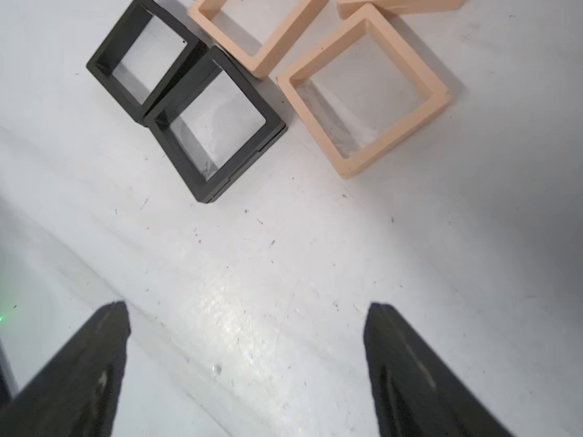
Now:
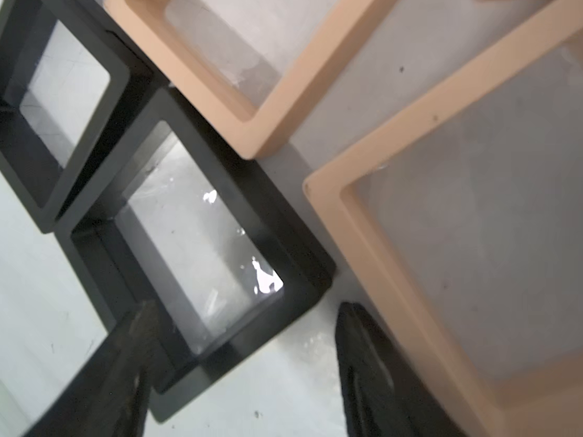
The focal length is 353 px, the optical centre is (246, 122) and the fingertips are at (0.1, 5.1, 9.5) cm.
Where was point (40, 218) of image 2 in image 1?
[136, 114]
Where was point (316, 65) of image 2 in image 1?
[280, 33]
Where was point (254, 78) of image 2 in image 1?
[252, 47]
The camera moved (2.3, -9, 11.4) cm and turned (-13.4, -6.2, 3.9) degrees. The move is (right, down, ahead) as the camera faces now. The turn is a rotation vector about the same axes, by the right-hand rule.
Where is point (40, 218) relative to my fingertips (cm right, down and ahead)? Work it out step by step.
Match in image 1: (136, 114)
Lens distortion: small
Corrected for the turn = (136, 114) rotated by (13.4, 6.2, -3.9) degrees = (171, 37)
Shift in y = 37 − 218 = -181 px
Pixels from centre = 37 − 122 = -85 px
Depth = (focal length × move down − pixels from centre × move ahead) ÷ shift = (353 × (-9) − (-85) × 11.4) ÷ (-181) = (-3177 − (-969)) ÷ (-181) = -2208 ÷ (-181) = 12.2 cm
Right of the camera ≈ -7.1 cm
Down from the camera ≈ 3.1 cm
From the fingertips = (right, down, depth) − fingertips = (-7.1, 3.1, 12.2) − (0.1, 5.1, 9.5) = (-7.2, -2.0, 2.7) cm
If I closed now, would that point be between the fingertips? no
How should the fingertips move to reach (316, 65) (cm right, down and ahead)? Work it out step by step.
Match in image 1: (280, 33)
Lens distortion: small, but non-square pixels can throw off triangulation
Depth by eye ≈ 8.4 cm
Right of the camera = (x − centre x) × depth ÷ focal length = (316 − 246) × 8.4 ÷ 353 = 1.7 cm
Down from the camera = (y − centre y) × depth ÷ focal length = (65 − 122) × 8.4 ÷ 353 = -1.4 cm
From the fingertips = (right, down, depth) − fingertips = (1.7, -1.4, 8.4) − (0.1, 5.1, 9.5) = (1.6, -6.5, -1.1) cm
If I closed now, would that point be between the fingertips? no
